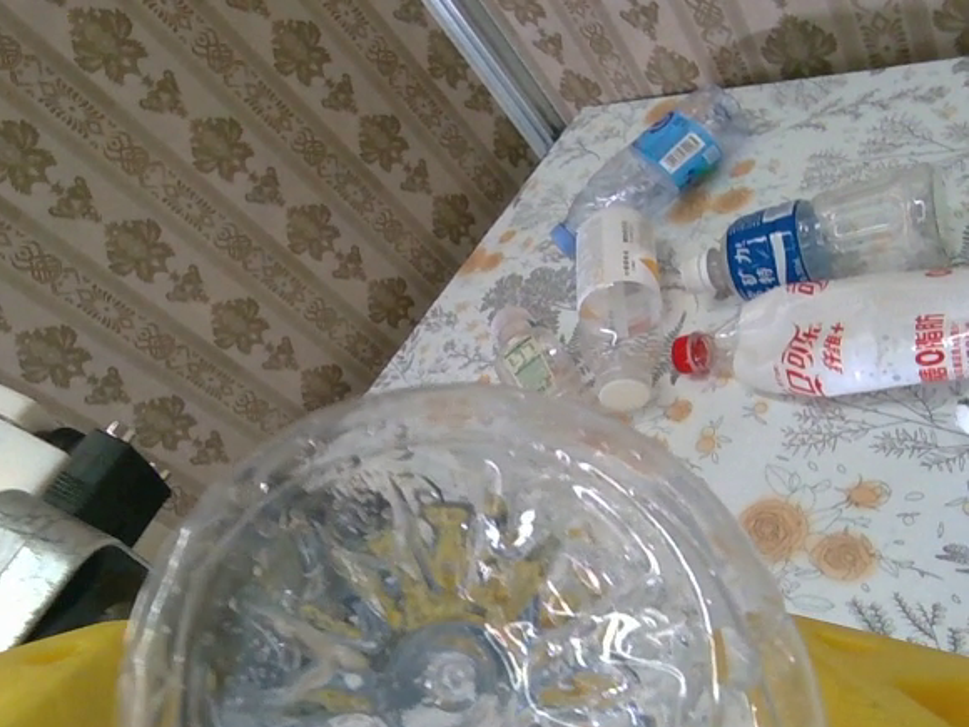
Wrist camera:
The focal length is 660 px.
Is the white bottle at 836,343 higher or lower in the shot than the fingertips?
higher
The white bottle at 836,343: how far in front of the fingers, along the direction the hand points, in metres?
0.286 m
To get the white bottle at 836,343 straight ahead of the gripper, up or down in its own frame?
down
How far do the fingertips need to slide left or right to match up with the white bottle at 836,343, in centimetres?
right: 23.4 cm
